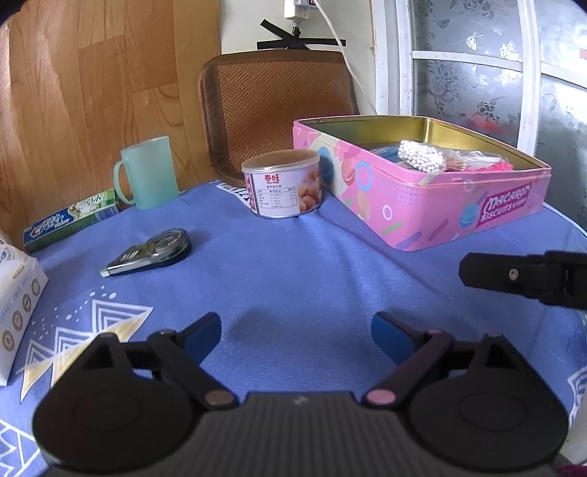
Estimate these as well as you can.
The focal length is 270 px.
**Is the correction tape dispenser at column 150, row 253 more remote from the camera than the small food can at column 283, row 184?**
no

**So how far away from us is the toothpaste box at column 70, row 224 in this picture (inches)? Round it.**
13 in, roughly.

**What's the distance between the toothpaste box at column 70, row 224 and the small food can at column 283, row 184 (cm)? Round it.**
Somewhere around 35 cm.

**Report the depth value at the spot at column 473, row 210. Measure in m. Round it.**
I'd say 0.22 m.

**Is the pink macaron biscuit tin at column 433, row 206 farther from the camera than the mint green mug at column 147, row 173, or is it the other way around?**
That's the mint green mug.

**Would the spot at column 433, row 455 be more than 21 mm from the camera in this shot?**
yes

